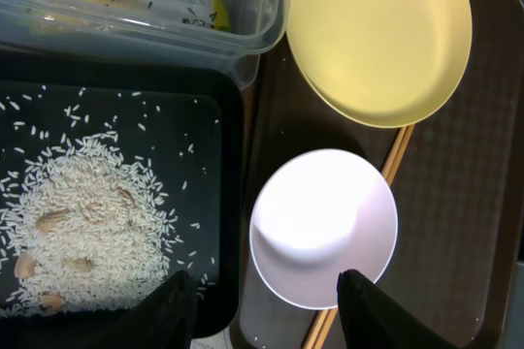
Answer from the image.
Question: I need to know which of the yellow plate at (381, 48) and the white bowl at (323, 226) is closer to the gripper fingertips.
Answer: The jaws are nearer to one of the yellow plate at (381, 48) and the white bowl at (323, 226), namely the white bowl.

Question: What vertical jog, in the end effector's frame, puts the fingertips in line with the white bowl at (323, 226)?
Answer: The up/down offset of the white bowl at (323, 226) from the tool axis, in the gripper frame, is 92 mm down.

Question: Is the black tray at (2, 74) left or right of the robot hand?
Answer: To center on the black tray at (2, 74), the arm must translate left.

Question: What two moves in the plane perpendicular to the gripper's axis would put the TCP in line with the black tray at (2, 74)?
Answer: To line the gripper up with the black tray at (2, 74) in its own frame, it should move 171 mm left and 42 mm up.

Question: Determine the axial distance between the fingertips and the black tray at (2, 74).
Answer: The black tray at (2, 74) lies ahead of the gripper tips, along the gripper axis, by 142 mm.

